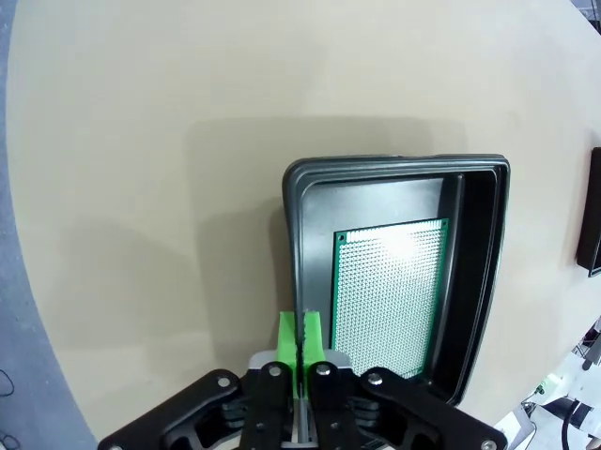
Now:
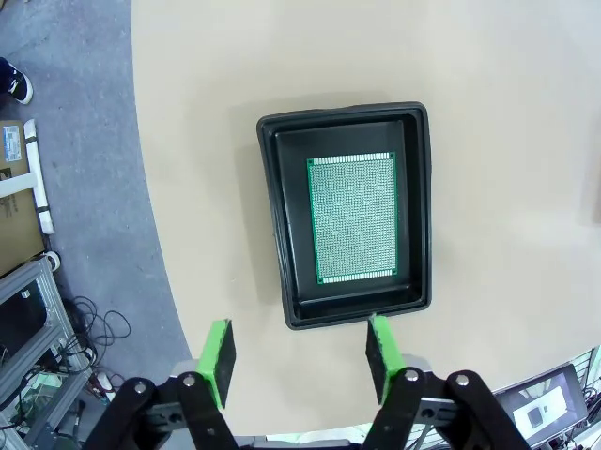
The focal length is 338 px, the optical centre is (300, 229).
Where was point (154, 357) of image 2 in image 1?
[44, 416]
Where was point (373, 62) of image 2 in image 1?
[430, 83]
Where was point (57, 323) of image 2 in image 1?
out of view
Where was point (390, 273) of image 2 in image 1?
[415, 372]
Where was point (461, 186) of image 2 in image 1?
hidden
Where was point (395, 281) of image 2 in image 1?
[418, 379]
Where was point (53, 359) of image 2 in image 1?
out of view
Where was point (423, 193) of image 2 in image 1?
[484, 276]
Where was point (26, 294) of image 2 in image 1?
out of view
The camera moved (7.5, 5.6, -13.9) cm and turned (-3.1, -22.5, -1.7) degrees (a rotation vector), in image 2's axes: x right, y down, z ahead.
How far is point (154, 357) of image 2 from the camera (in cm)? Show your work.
Match in image 1: (44, 416)
Lens distortion: too large to triangulate
Depth ≈ 135.1 cm
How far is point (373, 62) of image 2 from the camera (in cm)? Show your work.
Match in image 1: (430, 83)
Lens distortion: too large to triangulate
Depth ≈ 26.6 cm
